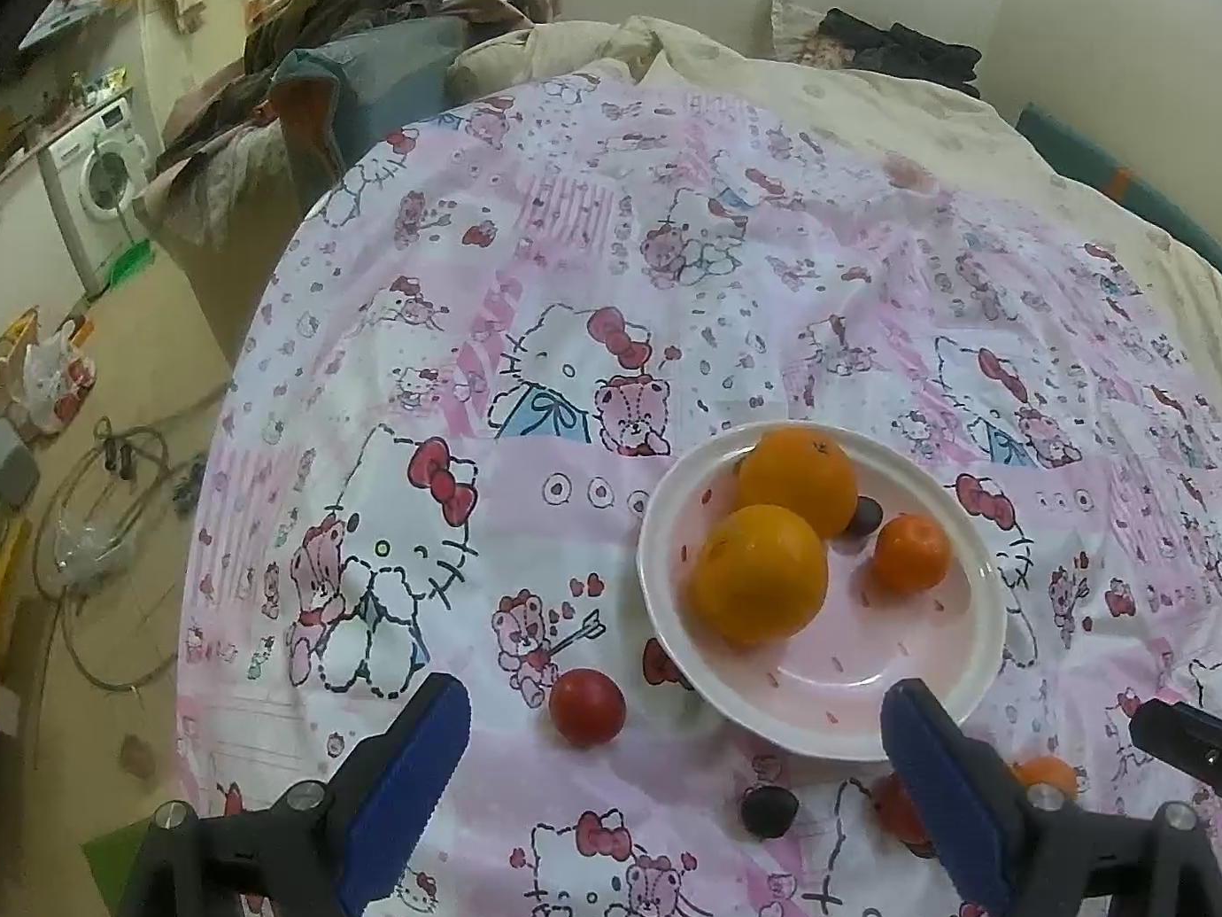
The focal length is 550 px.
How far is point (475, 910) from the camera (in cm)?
16.1
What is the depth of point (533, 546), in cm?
25.5
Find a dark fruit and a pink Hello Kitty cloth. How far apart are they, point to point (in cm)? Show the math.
Dark fruit: at (589, 705), depth ≈ 20.8 cm
Pink Hello Kitty cloth: at (564, 281), depth ≈ 37.5 cm
Difference across the image ≈ 26.3 cm
Depth difference = 37.5 - 20.8 = 16.7 cm
Total distance = sqrt(difference across the image^2 + depth difference^2) = sqrt(26.3^2 + 16.7^2) = 31.2 cm
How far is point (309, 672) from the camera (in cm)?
19.3
